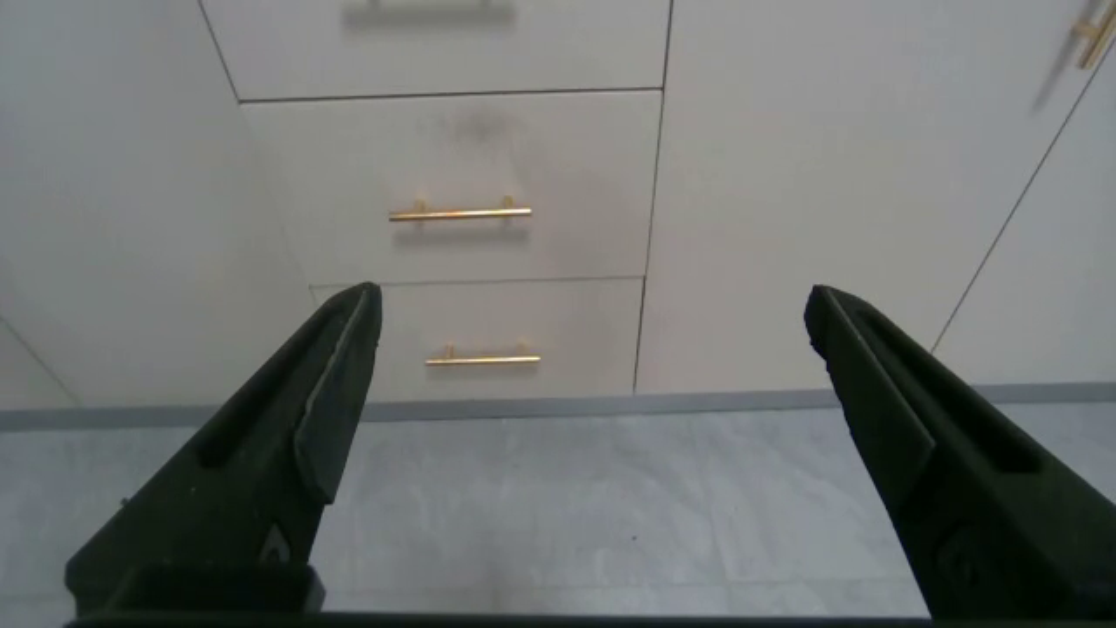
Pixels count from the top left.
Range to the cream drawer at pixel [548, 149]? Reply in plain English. I'd say 59.1 centimeters.
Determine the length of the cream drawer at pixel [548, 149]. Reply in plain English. Estimated 39.9 centimeters.
